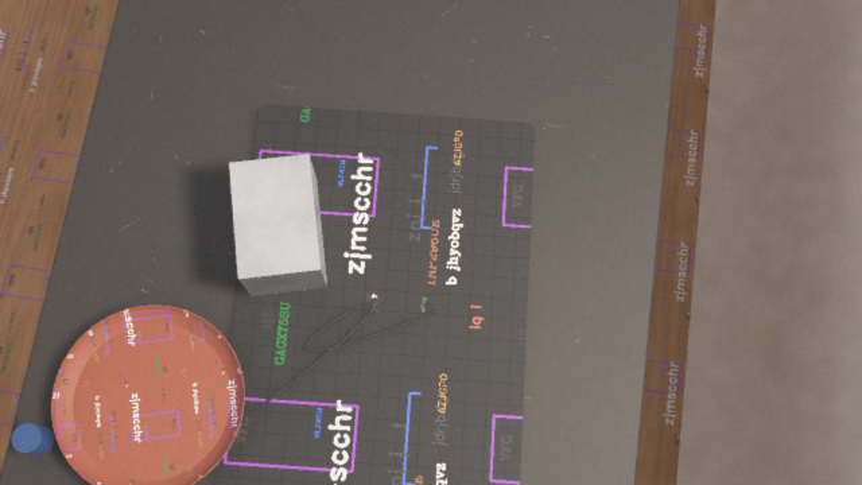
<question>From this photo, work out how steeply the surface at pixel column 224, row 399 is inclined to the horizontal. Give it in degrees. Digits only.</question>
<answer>2</answer>
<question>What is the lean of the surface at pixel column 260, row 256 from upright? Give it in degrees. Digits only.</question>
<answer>90</answer>
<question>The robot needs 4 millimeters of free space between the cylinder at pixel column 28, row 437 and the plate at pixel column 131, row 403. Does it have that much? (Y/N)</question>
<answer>Y</answer>
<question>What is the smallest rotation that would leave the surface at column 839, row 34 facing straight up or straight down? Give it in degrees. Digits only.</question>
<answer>90</answer>
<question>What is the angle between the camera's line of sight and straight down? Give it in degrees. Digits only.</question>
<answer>15</answer>
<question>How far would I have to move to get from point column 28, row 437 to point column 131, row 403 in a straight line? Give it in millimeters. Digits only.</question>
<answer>97</answer>
